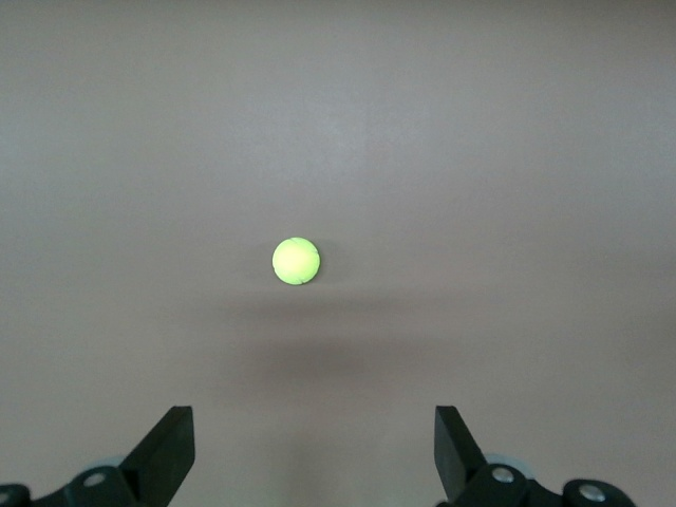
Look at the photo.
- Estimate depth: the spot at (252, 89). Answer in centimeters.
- 57.5 centimeters
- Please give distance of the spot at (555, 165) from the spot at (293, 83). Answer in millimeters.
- 394 millimeters
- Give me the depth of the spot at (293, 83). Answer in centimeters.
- 57.4 centimeters
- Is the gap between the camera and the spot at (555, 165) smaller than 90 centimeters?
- yes
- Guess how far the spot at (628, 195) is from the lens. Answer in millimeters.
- 595 millimeters
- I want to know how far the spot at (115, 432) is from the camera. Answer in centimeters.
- 64.7 centimeters
